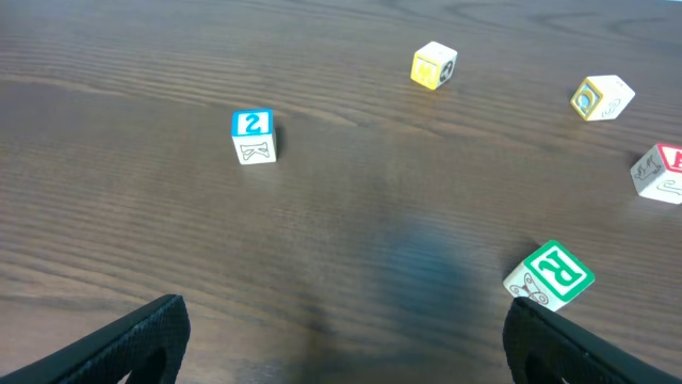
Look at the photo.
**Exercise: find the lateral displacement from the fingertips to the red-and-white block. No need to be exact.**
right by 23 centimetres

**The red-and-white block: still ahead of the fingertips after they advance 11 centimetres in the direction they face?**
yes

